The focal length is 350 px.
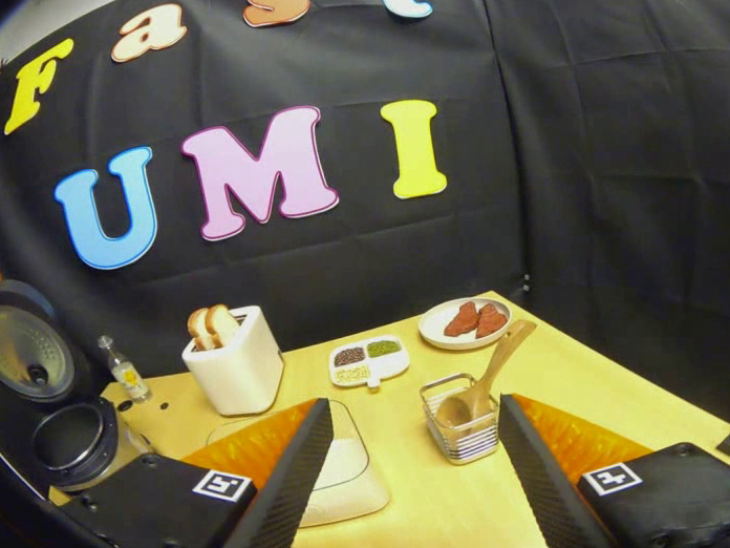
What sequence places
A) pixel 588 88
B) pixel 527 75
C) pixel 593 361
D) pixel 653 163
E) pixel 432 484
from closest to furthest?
1. pixel 432 484
2. pixel 593 361
3. pixel 653 163
4. pixel 588 88
5. pixel 527 75

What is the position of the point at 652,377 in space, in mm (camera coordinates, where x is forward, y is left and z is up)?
(654, -807, -364)

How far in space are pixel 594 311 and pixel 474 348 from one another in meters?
0.512

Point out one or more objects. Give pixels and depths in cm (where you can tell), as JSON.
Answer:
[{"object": "wire chopstick holder", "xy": [462, 434]}, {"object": "white toaster", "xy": [236, 360], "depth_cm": 52.7}, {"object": "rice cooker", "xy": [73, 439]}, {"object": "wooden spoon", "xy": [491, 369], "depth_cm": 36.3}, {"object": "small bottle", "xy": [126, 371]}, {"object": "shallow clear rice box", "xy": [346, 476]}]

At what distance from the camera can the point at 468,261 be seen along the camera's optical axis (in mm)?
973

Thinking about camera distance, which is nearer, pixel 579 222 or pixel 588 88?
pixel 588 88

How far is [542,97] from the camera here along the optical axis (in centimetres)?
74.9

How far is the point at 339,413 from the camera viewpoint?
1.737 feet

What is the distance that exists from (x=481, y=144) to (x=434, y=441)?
893mm

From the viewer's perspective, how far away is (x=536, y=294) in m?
1.015

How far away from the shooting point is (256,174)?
76.1 centimetres

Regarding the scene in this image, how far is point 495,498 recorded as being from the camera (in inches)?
11.31

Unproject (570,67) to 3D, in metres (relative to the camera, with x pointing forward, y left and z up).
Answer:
(0.623, -0.543, 0.642)

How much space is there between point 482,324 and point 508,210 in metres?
0.510

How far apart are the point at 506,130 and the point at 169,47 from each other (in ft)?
3.503

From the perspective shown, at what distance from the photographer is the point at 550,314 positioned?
0.983 meters

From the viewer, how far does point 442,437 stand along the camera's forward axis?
1.184 ft

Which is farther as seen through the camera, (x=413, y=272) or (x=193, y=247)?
(x=413, y=272)
